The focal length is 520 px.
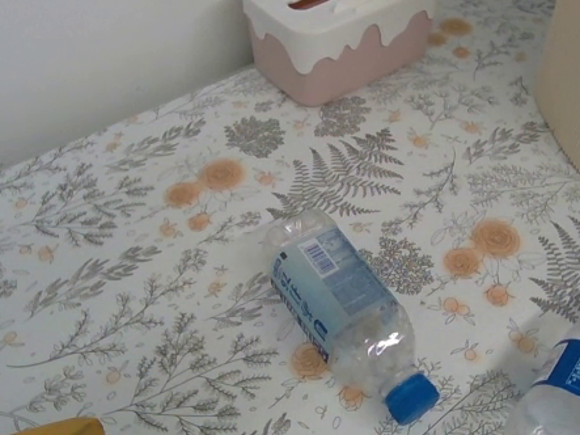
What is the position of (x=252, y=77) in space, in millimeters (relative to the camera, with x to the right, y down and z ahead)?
(-41, -153, 583)

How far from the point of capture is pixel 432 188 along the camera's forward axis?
464 millimetres

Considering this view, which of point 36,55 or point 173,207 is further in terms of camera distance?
point 36,55

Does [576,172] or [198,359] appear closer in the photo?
[198,359]

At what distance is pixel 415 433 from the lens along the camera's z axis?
32.6 cm

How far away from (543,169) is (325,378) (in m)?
0.292

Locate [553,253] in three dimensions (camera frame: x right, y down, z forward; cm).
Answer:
(21.9, 3.0, 41.0)

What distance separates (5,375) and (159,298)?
0.380ft

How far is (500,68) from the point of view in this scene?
576 mm

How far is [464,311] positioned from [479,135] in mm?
206

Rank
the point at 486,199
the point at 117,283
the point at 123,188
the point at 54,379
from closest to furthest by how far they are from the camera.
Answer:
the point at 54,379 → the point at 117,283 → the point at 486,199 → the point at 123,188

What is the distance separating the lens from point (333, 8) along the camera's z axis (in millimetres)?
503

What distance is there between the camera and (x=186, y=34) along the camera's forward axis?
1.898 feet

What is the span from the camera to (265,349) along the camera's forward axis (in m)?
0.373

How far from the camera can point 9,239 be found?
0.455m

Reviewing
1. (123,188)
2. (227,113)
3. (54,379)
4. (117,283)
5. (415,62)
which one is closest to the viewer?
(54,379)

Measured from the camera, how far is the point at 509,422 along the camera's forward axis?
0.966 ft

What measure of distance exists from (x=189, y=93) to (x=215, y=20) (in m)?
0.089

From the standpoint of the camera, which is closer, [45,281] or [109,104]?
[45,281]

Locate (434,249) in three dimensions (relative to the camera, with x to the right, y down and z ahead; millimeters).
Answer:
(120, 27, 420)

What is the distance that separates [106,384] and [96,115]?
0.321 m

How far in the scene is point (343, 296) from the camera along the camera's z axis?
335 millimetres

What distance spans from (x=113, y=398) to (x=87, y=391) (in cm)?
2.0
